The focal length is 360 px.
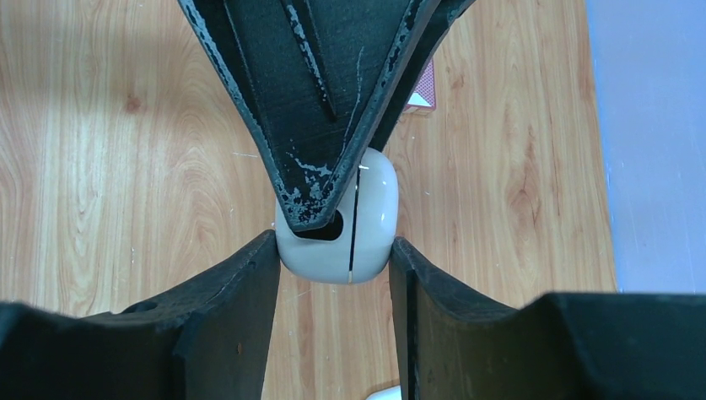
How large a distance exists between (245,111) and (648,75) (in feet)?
1.87

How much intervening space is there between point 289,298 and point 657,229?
1.522 ft

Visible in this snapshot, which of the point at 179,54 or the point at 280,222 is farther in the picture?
the point at 179,54

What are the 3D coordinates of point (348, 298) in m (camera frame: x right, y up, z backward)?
(-0.004, -0.099, -0.365)

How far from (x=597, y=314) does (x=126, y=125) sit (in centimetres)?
36.3

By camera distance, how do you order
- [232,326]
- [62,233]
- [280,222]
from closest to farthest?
[232,326] → [280,222] → [62,233]

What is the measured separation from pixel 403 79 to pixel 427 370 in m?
0.10

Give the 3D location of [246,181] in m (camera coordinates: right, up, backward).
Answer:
(-0.101, 0.018, -0.343)

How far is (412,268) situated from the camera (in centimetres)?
10.2

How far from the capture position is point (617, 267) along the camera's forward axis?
50.2 centimetres

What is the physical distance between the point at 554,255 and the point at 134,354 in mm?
511

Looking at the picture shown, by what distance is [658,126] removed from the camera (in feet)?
1.50

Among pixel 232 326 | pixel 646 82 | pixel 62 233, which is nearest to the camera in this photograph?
pixel 232 326

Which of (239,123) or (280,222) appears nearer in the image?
(280,222)

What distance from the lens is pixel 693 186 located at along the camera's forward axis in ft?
1.39

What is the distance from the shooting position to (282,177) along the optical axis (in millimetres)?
104

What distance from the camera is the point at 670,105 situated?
1.457ft

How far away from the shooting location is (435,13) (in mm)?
121

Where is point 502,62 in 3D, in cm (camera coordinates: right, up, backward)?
(19.5, 18.0, -47.1)

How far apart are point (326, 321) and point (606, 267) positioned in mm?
403

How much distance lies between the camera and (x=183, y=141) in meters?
0.33

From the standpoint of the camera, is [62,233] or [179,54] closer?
[62,233]

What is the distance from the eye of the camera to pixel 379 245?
5.01 inches
